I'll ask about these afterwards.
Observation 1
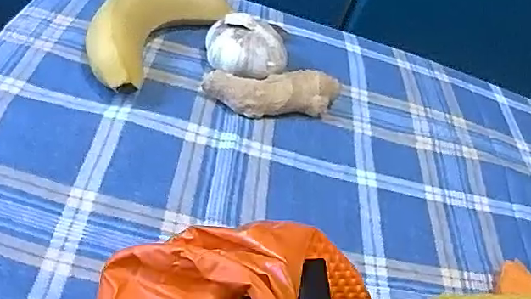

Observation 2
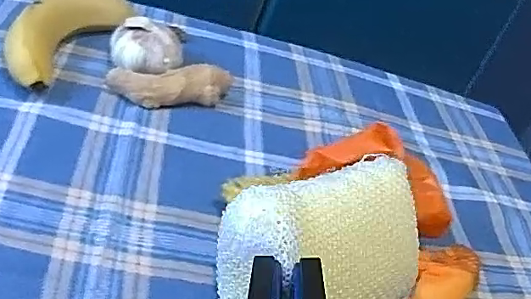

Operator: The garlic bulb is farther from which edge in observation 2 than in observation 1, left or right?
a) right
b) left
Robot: a
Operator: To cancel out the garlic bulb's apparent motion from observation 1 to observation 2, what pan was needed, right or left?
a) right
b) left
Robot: b
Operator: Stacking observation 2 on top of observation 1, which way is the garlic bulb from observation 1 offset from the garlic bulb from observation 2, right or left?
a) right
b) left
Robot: a
